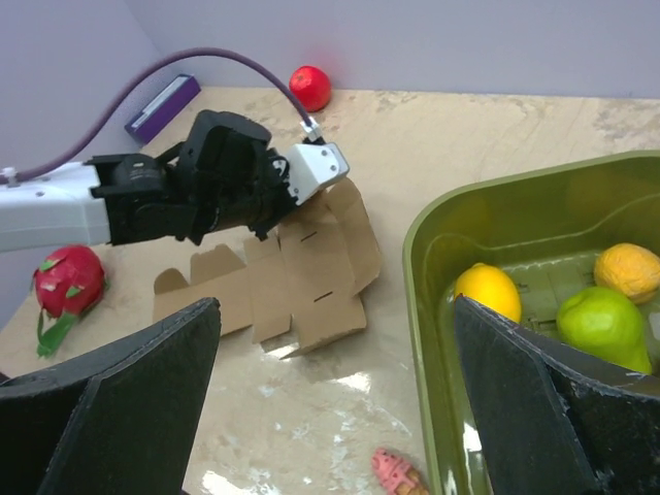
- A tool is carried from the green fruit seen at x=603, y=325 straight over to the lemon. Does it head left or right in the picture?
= left
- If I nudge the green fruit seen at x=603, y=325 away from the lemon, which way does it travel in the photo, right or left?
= right
